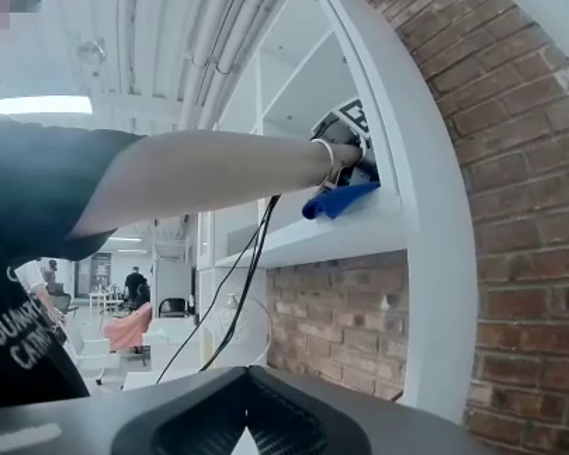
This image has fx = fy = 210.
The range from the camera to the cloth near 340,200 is 9.3in.
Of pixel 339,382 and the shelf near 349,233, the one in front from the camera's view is the shelf near 349,233.
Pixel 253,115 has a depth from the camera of 34.9in.
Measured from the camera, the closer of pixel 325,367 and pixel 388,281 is pixel 388,281.
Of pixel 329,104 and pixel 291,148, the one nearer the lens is pixel 291,148.
